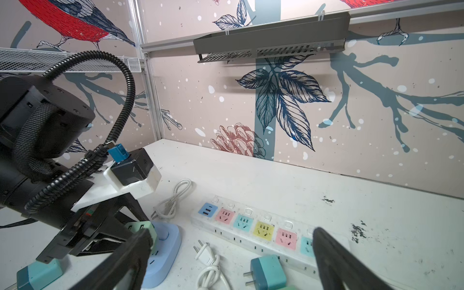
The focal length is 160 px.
In the image, is the teal plug at x=266, y=272 up or down from the blue socket block at x=208, y=209?
down
In what sideways direction, relative to this photo, does the blue socket block at x=208, y=209 have to be moved to line up with the gripper?
right
Which horizontal side of the teal plug at x=266, y=272 does the robot's hand occupy in the photo?
left
To get the blue socket block at x=208, y=209 over to the teal plug at x=266, y=272, would it have to move closer to the camera or farther from the camera?
closer
